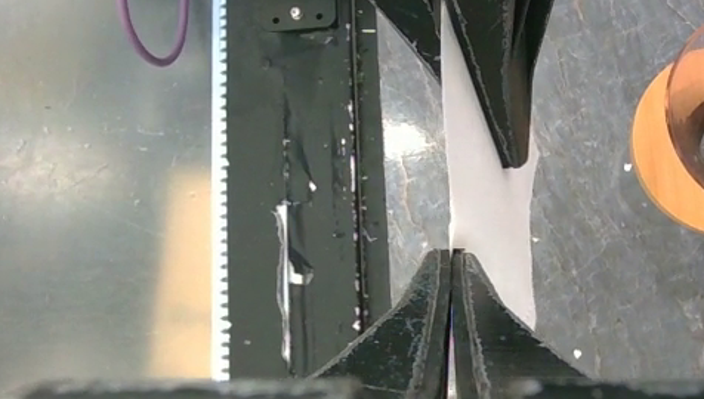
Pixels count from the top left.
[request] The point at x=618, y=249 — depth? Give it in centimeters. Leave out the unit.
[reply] 50.1
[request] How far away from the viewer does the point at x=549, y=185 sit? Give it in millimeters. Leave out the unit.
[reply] 522
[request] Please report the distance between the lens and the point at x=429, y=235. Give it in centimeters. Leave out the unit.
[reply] 54.1
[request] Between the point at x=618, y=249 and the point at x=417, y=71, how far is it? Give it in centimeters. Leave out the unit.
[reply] 23.2
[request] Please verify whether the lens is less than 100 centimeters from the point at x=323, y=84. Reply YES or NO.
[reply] YES
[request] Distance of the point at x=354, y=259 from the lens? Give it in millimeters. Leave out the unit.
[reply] 553
